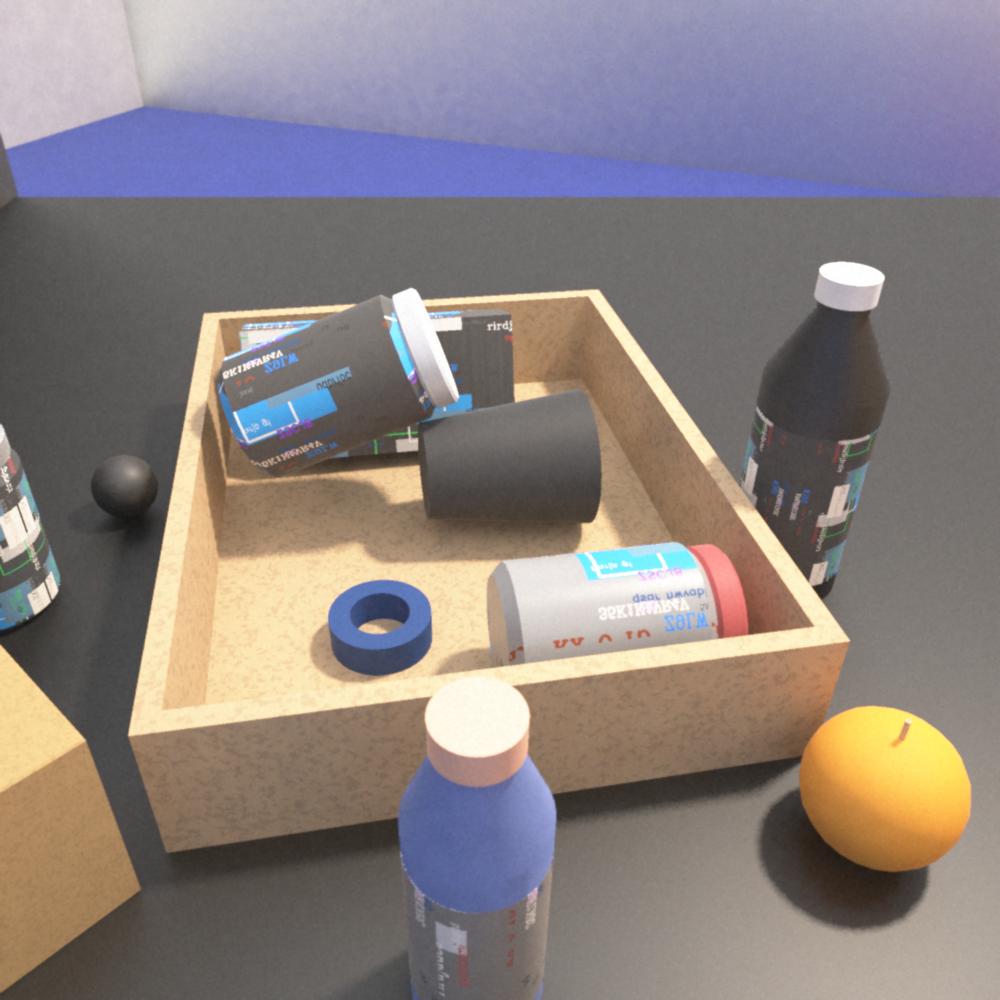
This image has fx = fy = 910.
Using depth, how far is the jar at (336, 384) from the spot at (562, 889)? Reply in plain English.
The direct distance between the jar at (336, 384) and the spot at (562, 889) works out to 28.6 centimeters.
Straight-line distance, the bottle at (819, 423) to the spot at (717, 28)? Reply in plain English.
The real-world distance between the bottle at (819, 423) and the spot at (717, 28) is approximately 339.2 centimeters.
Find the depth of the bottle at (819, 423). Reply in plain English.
From the lens, the bottle at (819, 423) is about 45.9 centimeters away.
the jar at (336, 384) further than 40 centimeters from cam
Yep.
